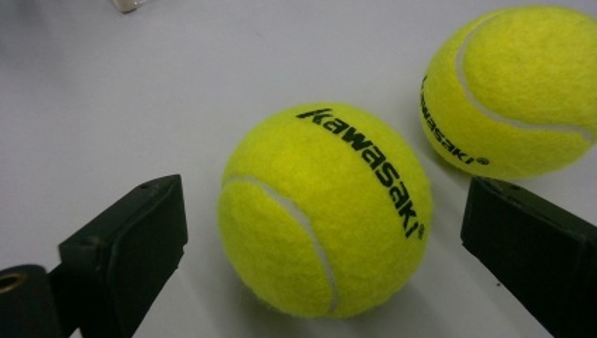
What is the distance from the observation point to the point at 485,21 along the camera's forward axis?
0.11 meters

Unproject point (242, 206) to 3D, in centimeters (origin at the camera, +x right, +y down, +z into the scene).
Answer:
(-1.4, 1.0, 8.0)

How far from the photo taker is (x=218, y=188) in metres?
0.14

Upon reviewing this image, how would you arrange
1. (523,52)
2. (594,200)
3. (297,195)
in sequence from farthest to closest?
(594,200), (523,52), (297,195)

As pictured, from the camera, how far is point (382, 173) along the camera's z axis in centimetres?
7.6

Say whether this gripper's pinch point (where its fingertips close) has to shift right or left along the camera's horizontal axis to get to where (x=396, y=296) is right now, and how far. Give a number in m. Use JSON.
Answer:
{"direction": "right", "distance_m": 0.029}

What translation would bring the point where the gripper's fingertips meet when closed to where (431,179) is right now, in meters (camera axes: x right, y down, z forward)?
(0.054, -0.001, 0.031)

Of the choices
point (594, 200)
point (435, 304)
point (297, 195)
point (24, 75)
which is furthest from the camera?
point (24, 75)

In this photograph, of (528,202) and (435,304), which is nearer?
(528,202)

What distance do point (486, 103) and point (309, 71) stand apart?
10.1cm

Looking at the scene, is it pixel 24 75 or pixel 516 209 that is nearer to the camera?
pixel 516 209

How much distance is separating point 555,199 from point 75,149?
0.757 ft

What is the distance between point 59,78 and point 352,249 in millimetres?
198

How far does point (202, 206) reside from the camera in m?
0.14

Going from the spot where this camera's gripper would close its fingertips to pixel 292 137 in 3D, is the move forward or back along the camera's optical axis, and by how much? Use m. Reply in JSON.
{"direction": "back", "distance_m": 0.034}

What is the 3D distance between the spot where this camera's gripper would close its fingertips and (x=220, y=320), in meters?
0.06

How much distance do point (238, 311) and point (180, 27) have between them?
177 millimetres

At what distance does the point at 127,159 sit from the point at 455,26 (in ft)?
0.70

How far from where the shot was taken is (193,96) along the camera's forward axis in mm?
170

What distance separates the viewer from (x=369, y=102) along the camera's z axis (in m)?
0.17

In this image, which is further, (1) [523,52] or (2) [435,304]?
(2) [435,304]

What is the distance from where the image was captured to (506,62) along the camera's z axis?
0.10 m

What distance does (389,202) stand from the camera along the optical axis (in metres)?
0.07

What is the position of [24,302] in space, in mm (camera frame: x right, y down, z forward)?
(-41, 20, 45)

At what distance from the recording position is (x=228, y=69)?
18.0 centimetres

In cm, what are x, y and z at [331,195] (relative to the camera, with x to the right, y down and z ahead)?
(0.8, 0.6, 7.2)

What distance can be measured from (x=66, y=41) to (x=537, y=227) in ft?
0.83
